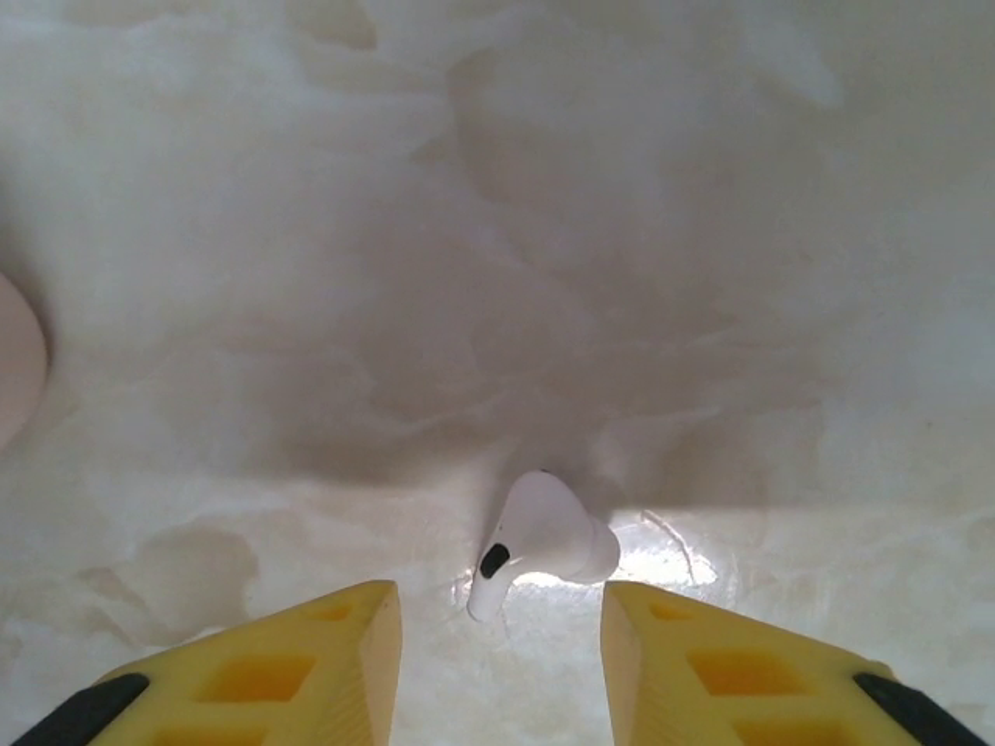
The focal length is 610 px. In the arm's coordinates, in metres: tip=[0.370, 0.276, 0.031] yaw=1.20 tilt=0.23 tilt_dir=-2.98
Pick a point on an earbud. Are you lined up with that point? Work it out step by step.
Earbud: pixel (548, 535)
Spot straight below the gripper: (508, 575)
Gap right in the image ≈ 0.006 m
Gap up in the image ≈ 0.006 m
Image right, in the arm's axes = (cos(yaw), sin(yaw)) = (cos(1.20), sin(1.20)) = (0.362, 0.932)
Image up, in the arm's axes = (-sin(yaw), cos(yaw)) = (-0.932, 0.362)
Move = gap right × image right + gap up × image up = 0.006 × (0.362, 0.932) + 0.006 × (-0.932, 0.362) = (-0.003, 0.008) m
New position = tip + move = (0.370, 0.276) + (-0.003, 0.008) = (0.367, 0.284) m
Length of the move = √((-0.003)² + 0.008²) = 0.009 m
Lined up (within 0.02 m)? 0.009 < 0.02, so yes
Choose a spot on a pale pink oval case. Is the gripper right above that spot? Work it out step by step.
Pale pink oval case: pixel (22, 341)
Spot straight below the gripper: (508, 575)
Gap right in the image ≈ -0.086 m
Gap up in the image ≈ 0.037 m
Image right, in the arm's axes = (cos(yaw), sin(yaw)) = (cos(1.20), sin(1.20)) = (0.362, 0.932)
Image up, in the arm's axes = (-sin(yaw), cos(yaw)) = (-0.932, 0.362)
Move = gap right × image right + gap up × image up = -0.086 × (0.362, 0.932) + 0.037 × (-0.932, 0.362) = (-0.066, -0.067) m
New position = tip + move = (0.370, 0.276) + (-0.066, -0.067) = (0.304, 0.209) m
Length of the move = √((-0.066)² + (-0.067)²) = 0.094 m
Lined up (within 0.02 m)? 0.094 ≥ 0.02, so no
